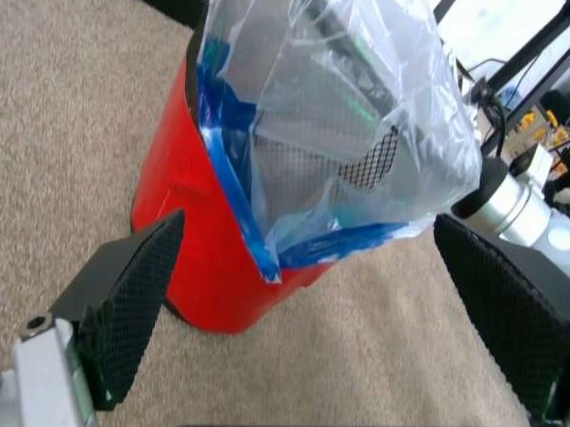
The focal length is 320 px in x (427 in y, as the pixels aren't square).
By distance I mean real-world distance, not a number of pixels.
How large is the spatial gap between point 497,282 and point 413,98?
0.081 meters

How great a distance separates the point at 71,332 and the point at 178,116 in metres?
0.185

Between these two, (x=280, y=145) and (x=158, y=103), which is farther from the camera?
(x=158, y=103)

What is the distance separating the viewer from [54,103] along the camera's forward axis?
0.327m

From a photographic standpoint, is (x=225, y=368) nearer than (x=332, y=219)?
No

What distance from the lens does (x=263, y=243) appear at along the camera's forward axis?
187 mm

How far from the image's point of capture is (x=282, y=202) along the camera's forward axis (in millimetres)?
178

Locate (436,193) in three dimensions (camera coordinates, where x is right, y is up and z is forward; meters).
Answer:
(0.084, 0.008, 0.175)

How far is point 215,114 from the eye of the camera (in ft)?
0.559

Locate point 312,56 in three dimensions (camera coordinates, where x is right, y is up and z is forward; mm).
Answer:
(13, 54, 144)

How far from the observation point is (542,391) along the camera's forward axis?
0.076 metres

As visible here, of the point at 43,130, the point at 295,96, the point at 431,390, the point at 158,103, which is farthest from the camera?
the point at 431,390

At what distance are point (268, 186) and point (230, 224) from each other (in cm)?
6.2

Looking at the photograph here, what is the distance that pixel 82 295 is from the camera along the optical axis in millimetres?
78

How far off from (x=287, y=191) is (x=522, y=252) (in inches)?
4.30

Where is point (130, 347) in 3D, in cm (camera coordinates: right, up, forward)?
(-4.2, -2.8, 8.5)

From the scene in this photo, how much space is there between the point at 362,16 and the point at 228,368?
28.3cm

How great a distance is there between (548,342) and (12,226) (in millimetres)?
347

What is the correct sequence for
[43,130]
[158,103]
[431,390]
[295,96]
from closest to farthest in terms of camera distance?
1. [295,96]
2. [43,130]
3. [158,103]
4. [431,390]

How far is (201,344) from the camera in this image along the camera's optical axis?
12.67 inches

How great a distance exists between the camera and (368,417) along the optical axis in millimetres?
429

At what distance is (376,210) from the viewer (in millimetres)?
180

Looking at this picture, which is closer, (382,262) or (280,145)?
(280,145)
